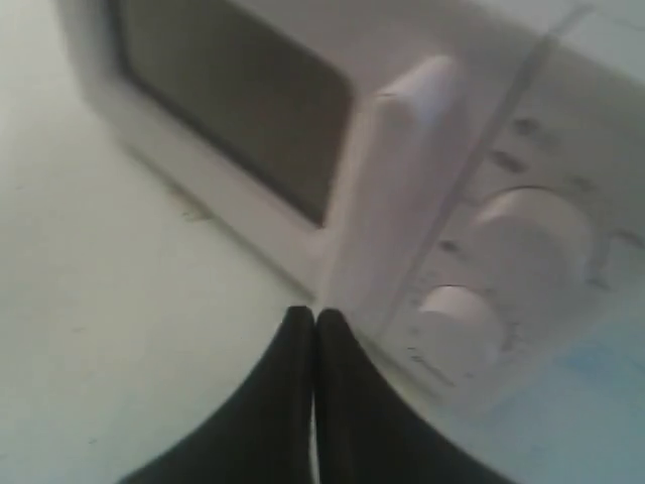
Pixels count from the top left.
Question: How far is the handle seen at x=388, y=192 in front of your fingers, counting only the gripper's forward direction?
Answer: About 8.7 centimeters.

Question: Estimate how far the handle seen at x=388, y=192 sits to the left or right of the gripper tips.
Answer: Right by 2.8 centimeters.

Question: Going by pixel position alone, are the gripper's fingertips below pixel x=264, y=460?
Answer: No.

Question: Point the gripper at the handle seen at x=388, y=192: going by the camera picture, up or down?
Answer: Up.

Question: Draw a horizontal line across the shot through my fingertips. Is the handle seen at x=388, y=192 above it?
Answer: Yes.

